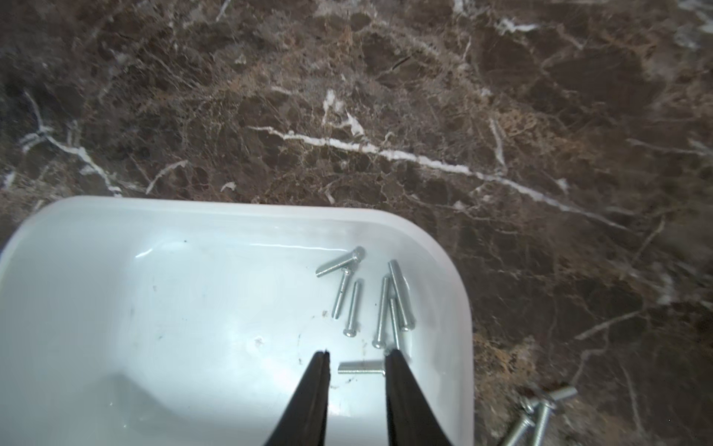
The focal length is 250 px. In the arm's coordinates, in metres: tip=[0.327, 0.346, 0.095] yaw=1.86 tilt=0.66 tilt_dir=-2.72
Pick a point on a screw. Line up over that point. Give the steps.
Screw: at (352, 257)
Where the gripper would land: (366, 326)
Gap right in the picture ~ -0.009 m
Gap up in the picture ~ 0.043 m
Picture right, in the arm's axes = (cos(yaw), sin(yaw)) = (cos(1.86), sin(1.86)) = (-0.285, 0.958)
Picture up, in the arm's axes = (-sin(yaw), cos(yaw)) = (-0.958, -0.285)
Move = gap right * picture right + gap up * picture up = -0.009 * (-0.285, 0.958) + 0.043 * (-0.958, -0.285) = (-0.039, -0.021) m
Goal = tip + move = (0.327, 0.346) + (-0.039, -0.021) = (0.288, 0.325) m
Distance to move = sqrt((-0.039)**2 + (-0.021)**2) = 0.044 m
Lined up before the move (within 0.02 m)? 0.044 >= 0.02, so no
